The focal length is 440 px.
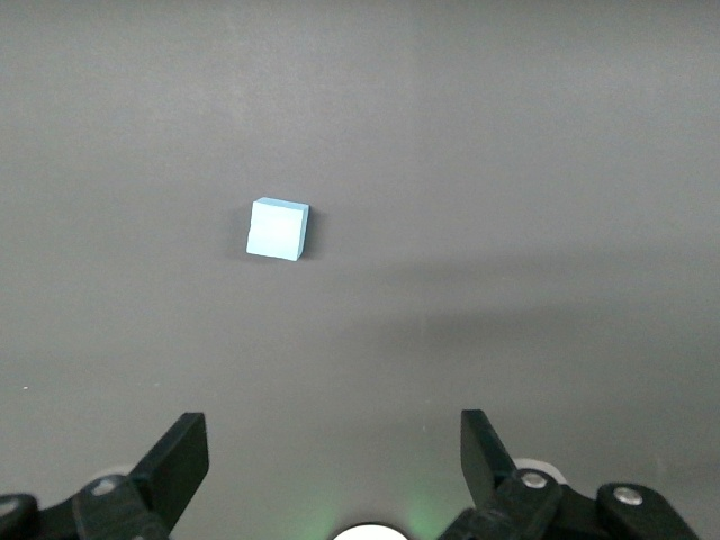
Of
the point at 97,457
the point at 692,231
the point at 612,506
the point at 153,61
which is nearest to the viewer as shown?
the point at 612,506

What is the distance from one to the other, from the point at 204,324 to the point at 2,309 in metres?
0.270

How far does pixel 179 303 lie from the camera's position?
583 millimetres

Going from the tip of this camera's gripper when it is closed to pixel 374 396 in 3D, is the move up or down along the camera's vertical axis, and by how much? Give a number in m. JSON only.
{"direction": "down", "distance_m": 0.111}

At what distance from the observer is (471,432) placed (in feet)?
0.441

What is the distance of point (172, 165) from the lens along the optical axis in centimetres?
53.9

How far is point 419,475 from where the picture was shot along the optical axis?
0.655 metres

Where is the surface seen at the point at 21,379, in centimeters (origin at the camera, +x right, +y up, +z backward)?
(-48.0, -14.7, -60.8)

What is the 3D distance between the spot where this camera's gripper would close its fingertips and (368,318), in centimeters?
42.8

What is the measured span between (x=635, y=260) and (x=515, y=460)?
13.18 inches

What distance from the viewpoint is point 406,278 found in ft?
1.898

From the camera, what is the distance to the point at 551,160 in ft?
1.780

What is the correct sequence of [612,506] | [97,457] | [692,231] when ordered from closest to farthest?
[612,506] → [692,231] → [97,457]

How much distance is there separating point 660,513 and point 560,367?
1.868 feet

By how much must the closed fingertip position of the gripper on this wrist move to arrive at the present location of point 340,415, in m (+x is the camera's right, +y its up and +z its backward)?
(-0.023, -0.141, -0.464)

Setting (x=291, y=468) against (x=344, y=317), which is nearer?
(x=344, y=317)

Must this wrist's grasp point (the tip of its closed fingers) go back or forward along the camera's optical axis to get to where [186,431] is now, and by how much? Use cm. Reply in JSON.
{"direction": "back", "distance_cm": 2.9}

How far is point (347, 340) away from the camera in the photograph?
599 mm

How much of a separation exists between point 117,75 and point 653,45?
2.084 ft

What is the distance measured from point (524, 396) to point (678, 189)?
1.115ft

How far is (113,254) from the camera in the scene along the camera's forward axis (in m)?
0.566

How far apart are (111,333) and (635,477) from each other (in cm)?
79.6

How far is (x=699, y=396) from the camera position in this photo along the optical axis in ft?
2.059

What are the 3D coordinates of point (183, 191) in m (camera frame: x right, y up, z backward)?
(-0.226, 0.105, -0.547)

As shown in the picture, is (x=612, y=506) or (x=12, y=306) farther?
(x=12, y=306)

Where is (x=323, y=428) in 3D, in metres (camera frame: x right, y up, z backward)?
(-0.058, -0.223, -0.633)

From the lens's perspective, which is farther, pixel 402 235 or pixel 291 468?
pixel 291 468
